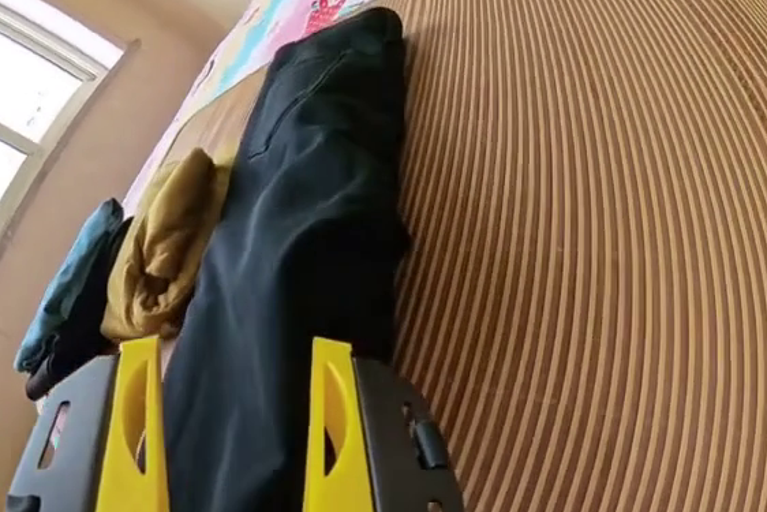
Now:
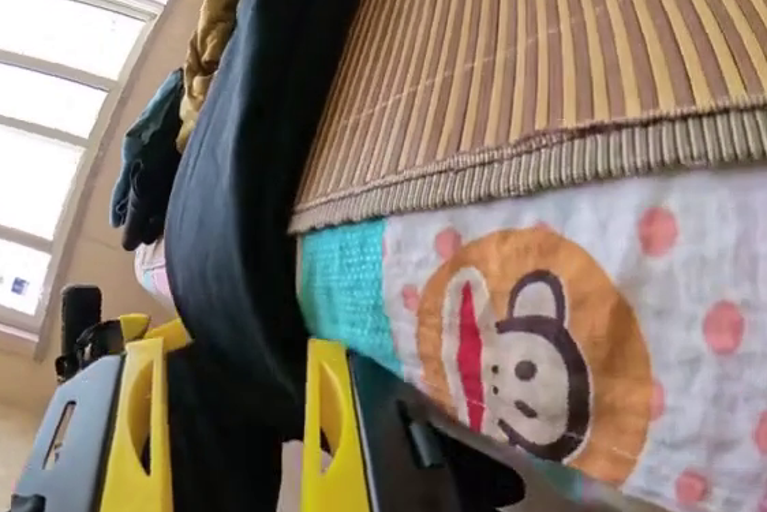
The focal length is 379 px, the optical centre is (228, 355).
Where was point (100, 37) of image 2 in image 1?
[32, 91]
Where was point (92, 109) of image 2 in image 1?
[7, 173]
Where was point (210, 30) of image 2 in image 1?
[164, 236]
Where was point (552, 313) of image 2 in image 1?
moved
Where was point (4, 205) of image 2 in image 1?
out of view
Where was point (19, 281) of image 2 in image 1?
out of view
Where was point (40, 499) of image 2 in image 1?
on the gripper
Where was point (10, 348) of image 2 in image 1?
out of view
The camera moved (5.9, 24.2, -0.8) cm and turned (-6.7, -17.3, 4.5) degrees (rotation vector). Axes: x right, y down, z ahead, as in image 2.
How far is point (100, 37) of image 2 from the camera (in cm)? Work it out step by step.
Same point in image 1: (32, 91)
Lens distortion: too large to triangulate
Depth by eye ≈ 130.0 cm
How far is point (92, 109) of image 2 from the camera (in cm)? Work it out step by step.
Same point in image 1: (7, 173)
Lens distortion: too large to triangulate
Depth by eye ≈ 136.6 cm
